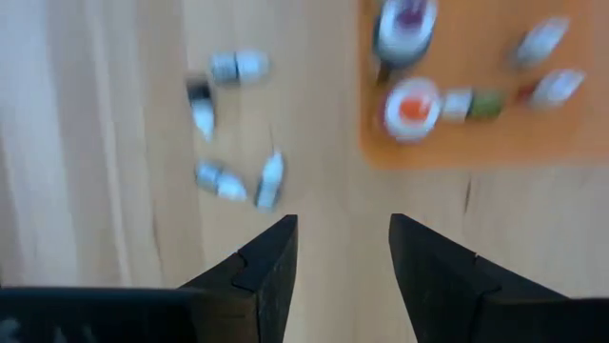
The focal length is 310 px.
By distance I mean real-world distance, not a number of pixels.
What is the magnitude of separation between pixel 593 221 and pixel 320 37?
26.8 cm

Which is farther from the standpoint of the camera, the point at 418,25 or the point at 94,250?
the point at 94,250

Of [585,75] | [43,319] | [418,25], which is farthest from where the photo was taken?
[585,75]

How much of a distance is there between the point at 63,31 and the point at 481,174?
40.0 centimetres

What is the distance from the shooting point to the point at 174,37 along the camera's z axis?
27.5 cm

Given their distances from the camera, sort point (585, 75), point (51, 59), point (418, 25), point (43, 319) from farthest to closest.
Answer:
point (51, 59) → point (585, 75) → point (418, 25) → point (43, 319)

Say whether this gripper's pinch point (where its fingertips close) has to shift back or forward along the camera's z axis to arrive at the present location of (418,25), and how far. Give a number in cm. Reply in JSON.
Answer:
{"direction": "forward", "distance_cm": 4.7}

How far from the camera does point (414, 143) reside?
0.257 meters

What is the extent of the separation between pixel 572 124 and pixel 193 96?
1.010 feet

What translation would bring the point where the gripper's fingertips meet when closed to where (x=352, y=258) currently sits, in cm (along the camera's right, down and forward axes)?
(3.0, 5.5, 16.4)

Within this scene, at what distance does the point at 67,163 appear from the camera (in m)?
0.300

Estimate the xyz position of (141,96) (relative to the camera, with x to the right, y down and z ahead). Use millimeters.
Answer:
(-154, -72, 284)

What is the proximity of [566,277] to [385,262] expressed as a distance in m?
0.147

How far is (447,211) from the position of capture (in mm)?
259

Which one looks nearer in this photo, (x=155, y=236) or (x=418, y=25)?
(x=418, y=25)

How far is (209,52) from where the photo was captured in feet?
0.894

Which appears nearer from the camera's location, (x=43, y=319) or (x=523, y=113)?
(x=43, y=319)

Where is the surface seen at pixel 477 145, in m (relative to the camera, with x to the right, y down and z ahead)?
(0.139, -0.024, 0.251)

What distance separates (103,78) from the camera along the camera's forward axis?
288mm

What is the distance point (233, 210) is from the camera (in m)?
0.283

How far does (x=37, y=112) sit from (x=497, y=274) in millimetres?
394

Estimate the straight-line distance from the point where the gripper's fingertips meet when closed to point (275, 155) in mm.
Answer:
162

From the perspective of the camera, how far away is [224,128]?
0.277 meters

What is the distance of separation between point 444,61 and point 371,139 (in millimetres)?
85

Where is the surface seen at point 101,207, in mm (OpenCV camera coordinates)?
(-203, 32, 300)

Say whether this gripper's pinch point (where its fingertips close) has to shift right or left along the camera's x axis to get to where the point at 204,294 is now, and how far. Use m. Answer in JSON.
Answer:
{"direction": "left", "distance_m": 0.023}

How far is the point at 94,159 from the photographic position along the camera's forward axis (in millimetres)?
296
